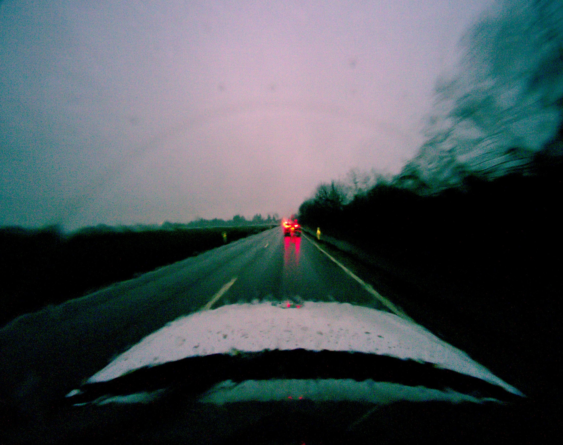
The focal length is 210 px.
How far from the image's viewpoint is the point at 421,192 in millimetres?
14772

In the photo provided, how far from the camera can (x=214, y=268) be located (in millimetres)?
7397

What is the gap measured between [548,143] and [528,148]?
18.2 inches

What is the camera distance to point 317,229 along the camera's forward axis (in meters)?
19.2

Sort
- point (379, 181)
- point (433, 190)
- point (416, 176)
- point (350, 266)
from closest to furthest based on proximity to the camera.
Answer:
point (350, 266) → point (433, 190) → point (416, 176) → point (379, 181)

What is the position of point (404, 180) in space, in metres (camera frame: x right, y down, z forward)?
(8.37, -2.81, 14.82)

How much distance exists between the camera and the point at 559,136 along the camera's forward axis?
239 inches

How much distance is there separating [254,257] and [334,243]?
23.3 feet

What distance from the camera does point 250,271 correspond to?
6803 millimetres

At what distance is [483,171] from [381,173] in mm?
13462

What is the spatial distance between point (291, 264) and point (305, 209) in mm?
46319

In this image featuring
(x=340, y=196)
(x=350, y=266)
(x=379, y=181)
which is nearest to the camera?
(x=350, y=266)

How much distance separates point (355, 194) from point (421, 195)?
767 cm

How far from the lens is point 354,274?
607 centimetres

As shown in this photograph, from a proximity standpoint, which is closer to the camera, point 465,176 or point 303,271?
point 303,271

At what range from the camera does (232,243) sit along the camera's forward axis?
17.9 metres

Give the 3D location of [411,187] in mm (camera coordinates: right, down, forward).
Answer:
(7916, -2077, 13172)

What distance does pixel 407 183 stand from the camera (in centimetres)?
1570

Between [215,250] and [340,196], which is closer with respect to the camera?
[215,250]

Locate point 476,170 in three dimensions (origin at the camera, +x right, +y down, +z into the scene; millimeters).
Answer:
(9095, -2384, 10048)

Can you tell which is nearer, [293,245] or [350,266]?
[350,266]

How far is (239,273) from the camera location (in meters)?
6.40

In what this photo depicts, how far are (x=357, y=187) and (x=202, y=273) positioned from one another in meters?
30.8
